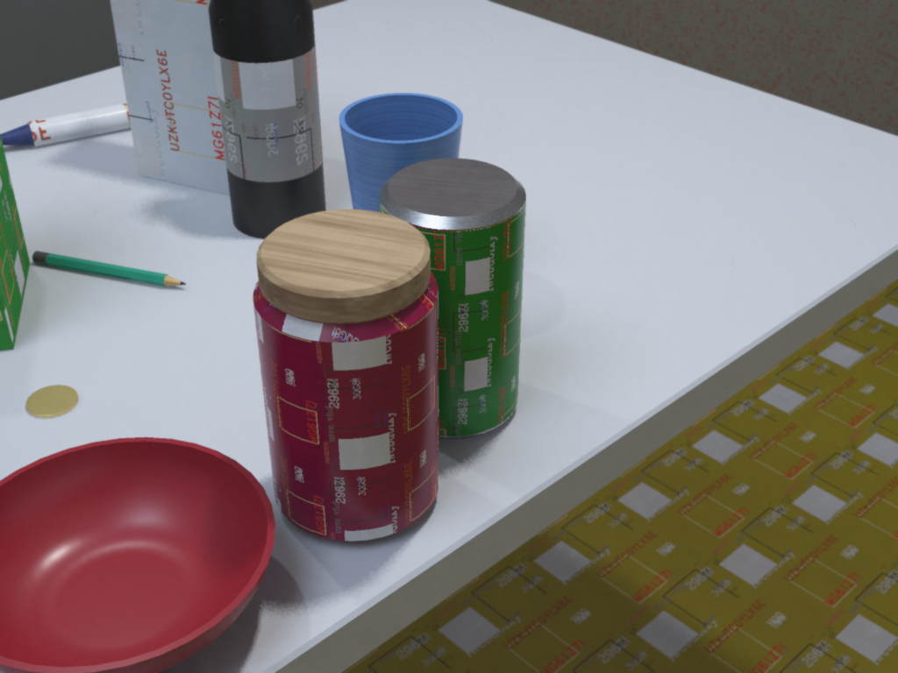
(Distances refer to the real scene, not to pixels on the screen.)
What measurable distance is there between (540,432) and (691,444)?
1415mm

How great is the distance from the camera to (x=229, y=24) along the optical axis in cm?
66.1

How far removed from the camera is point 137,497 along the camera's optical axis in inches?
20.30

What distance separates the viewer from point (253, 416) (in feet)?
1.923

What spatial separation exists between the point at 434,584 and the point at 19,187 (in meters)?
0.450

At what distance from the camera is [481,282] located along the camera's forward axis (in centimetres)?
52.0

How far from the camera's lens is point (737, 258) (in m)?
0.716

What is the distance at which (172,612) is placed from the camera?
47.4cm

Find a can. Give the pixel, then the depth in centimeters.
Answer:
(469, 282), 51.8 centimeters

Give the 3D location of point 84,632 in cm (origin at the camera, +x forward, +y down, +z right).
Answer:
(46.5, 11.7, -14.4)

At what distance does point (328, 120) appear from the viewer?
88.6cm

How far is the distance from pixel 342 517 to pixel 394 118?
26.0 cm

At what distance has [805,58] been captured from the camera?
293.4 cm

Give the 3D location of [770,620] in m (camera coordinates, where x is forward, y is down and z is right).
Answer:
(1.623, 0.392, 0.443)

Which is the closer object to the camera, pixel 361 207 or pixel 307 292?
pixel 307 292

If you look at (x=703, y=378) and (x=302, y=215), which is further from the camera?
(x=302, y=215)

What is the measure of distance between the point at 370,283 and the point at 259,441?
0.157 m

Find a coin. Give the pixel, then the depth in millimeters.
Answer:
[52,401], 593 millimeters
